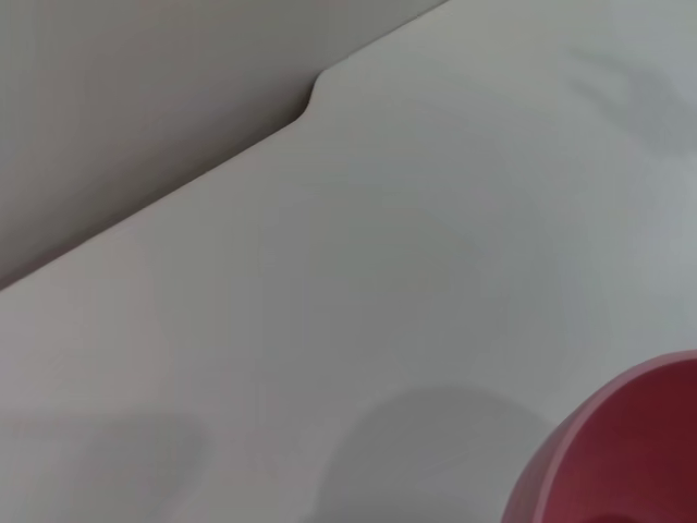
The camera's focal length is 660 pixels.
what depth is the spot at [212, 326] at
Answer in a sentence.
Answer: Seen from the camera, the spot at [212, 326] lies at a depth of 0.322 m.
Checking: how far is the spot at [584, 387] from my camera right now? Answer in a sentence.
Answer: The spot at [584, 387] appears at a camera distance of 0.337 m.
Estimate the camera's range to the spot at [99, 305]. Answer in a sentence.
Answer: Along the camera's viewing axis, the spot at [99, 305] is 0.319 m out.
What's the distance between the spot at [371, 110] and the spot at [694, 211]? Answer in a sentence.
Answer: A string stretched from the spot at [371, 110] to the spot at [694, 211] would measure 0.217 m.
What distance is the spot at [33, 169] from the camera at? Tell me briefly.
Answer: The depth at the spot at [33, 169] is 0.315 m.
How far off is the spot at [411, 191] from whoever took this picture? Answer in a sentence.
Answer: The camera is separated from the spot at [411, 191] by 0.399 m.
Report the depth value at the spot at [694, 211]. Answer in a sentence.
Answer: The estimated depth of the spot at [694, 211] from the camera is 0.430 m.
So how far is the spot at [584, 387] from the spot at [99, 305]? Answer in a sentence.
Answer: Measured in 3D, the distance from the spot at [584, 387] to the spot at [99, 305] is 0.242 m.
